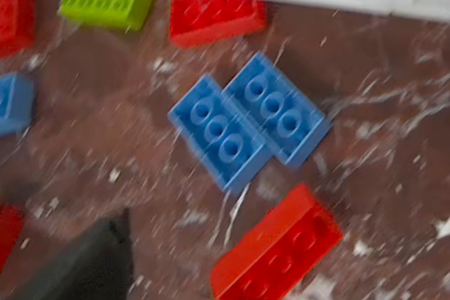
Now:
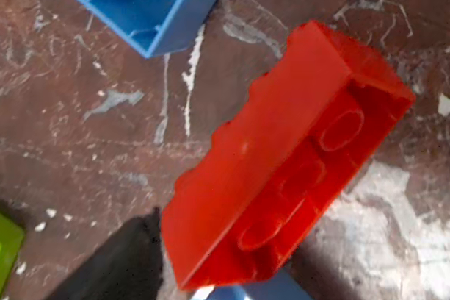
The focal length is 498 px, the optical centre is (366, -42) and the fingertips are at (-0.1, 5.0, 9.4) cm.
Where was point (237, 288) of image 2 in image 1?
out of view
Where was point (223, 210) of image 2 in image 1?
[239, 266]
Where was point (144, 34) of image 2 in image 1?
[223, 179]
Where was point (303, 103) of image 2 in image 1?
[289, 219]
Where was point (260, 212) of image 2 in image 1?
[257, 276]
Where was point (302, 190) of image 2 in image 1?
[279, 272]
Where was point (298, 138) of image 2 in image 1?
[283, 233]
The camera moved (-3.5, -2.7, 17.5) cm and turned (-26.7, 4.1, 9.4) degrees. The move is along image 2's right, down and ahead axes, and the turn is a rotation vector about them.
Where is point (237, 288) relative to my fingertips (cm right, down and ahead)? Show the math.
Same point in image 1: out of view, so can't triangulate
Depth by eye ≈ 12.9 cm
Right of the camera ≈ -3.3 cm
Down from the camera ≈ 8.0 cm
Offset = (right, down, depth) - fingertips = (-3.3, 8.0, 12.9) - (-0.1, 5.0, 9.4) = (-3.2, 3.0, 3.5) cm
Would the fingertips close on that exact spot? no
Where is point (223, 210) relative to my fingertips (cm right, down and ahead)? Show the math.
Same point in image 1: (239, 266)
Lens distortion: small, but non-square pixels can throw off triangulation
Depth by eye ≈ 11.5 cm
Right of the camera ≈ -3.3 cm
Down from the camera ≈ 5.4 cm
Offset = (right, down, depth) - fingertips = (-3.3, 5.4, 11.5) - (-0.1, 5.0, 9.4) = (-3.2, 0.4, 2.1) cm
Would the fingertips close on that exact spot? no
